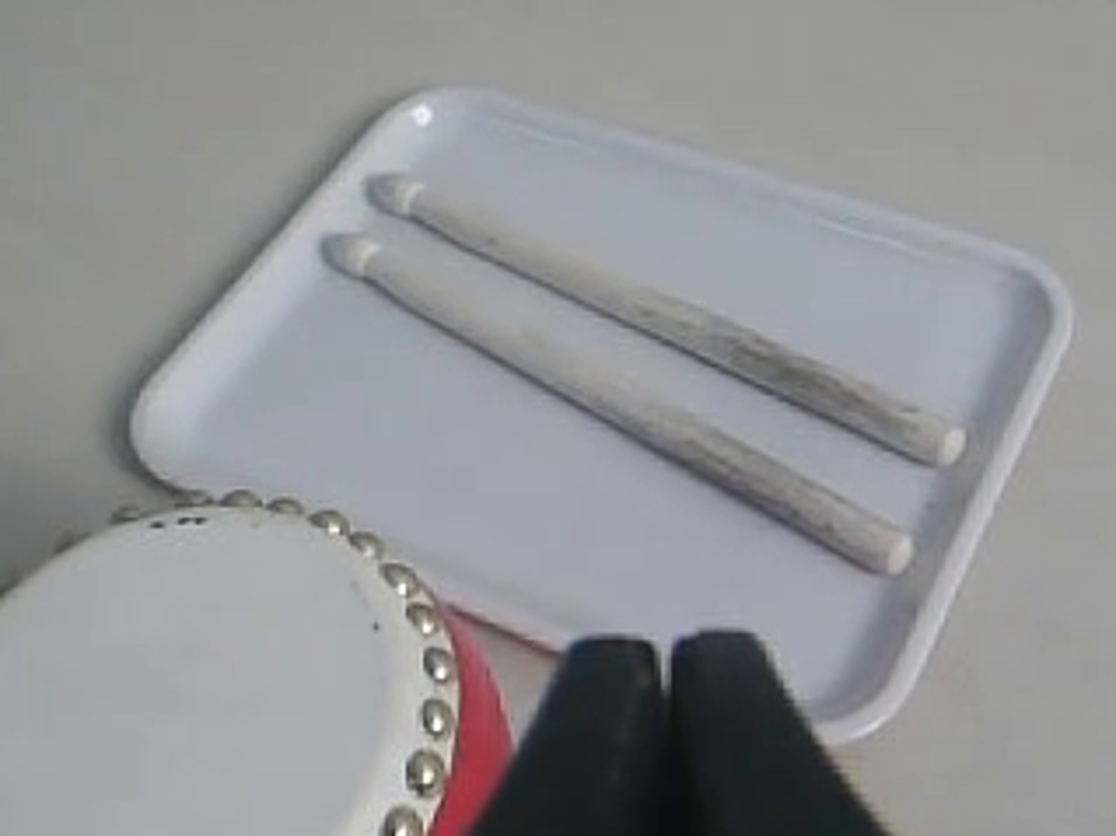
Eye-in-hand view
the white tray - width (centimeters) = 26.5
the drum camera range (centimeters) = 37.3
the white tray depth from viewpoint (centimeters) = 57.3
